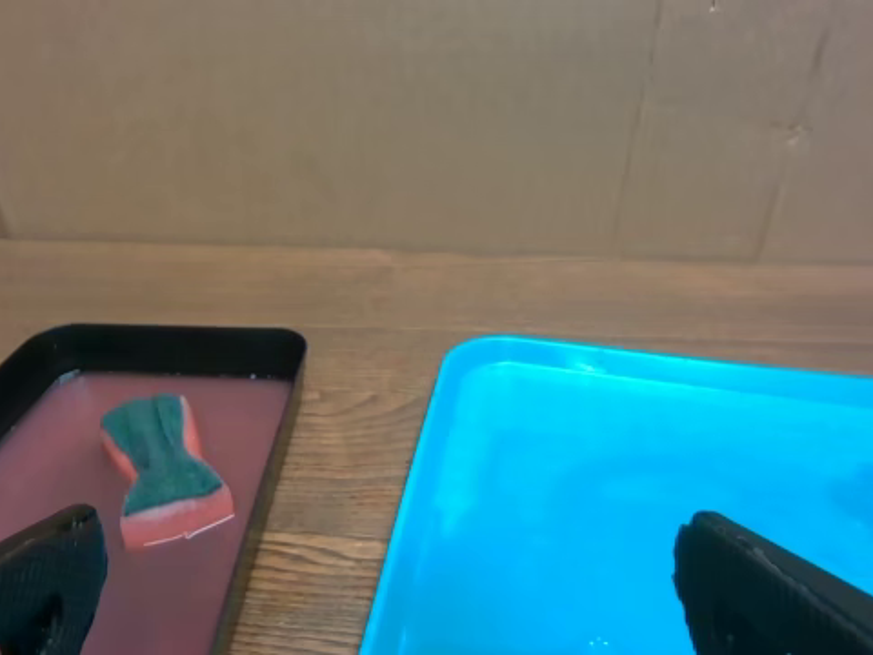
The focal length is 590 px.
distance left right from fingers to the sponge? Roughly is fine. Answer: left by 10 centimeters
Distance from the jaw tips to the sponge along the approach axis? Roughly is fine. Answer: approx. 14 centimeters
